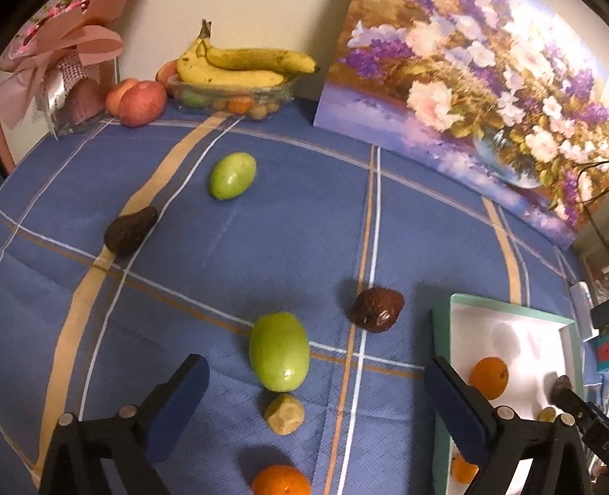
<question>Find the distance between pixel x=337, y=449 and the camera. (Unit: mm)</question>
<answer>Somewhere near 132 mm.</answer>
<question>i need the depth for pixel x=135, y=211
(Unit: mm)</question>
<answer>The depth is 210 mm.</answer>
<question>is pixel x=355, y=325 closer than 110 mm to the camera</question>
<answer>No</answer>
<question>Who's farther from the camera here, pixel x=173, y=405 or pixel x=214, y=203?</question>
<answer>Pixel x=214, y=203, I'd say.</answer>
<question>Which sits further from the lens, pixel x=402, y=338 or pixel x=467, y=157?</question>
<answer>Pixel x=467, y=157 is more distant.</answer>
